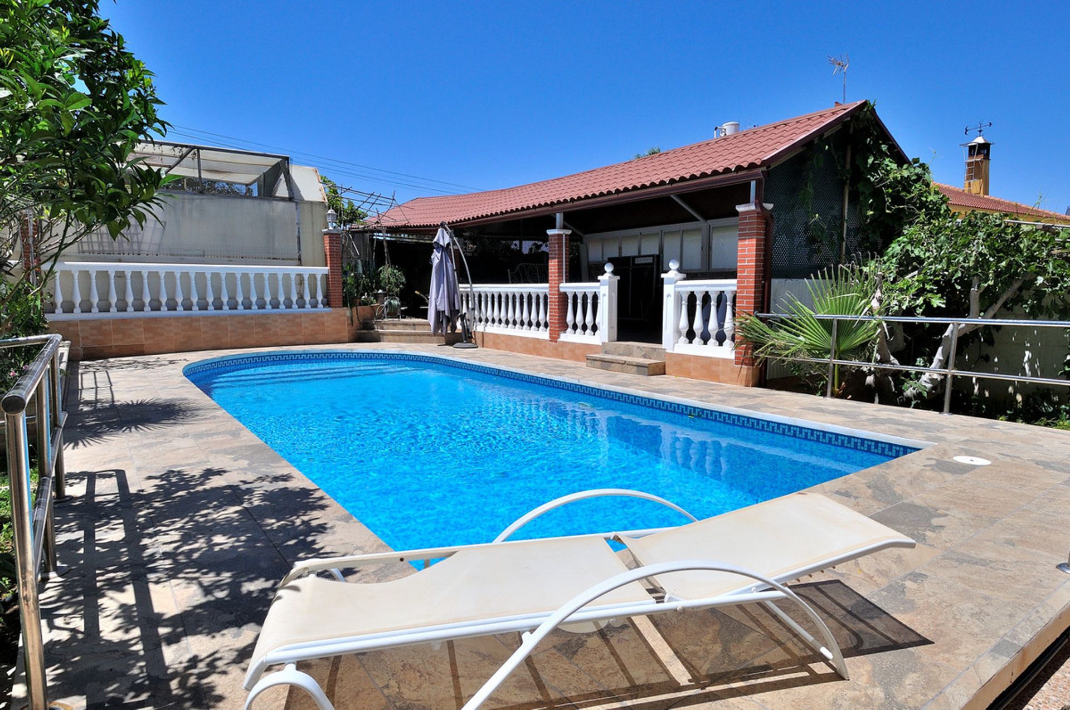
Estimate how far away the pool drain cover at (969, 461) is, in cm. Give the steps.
Edge pixels: (953, 458), (990, 463)
Real size ~ 31.3 cm
Size in pixels = sqrt((990 - 953)**2 + (463 - 458)**2) = 37 px
Focal length ~ 570 px
Depth = focal length * real size / size in pixels = 570 * 31.3 / 37 = 482.2 cm
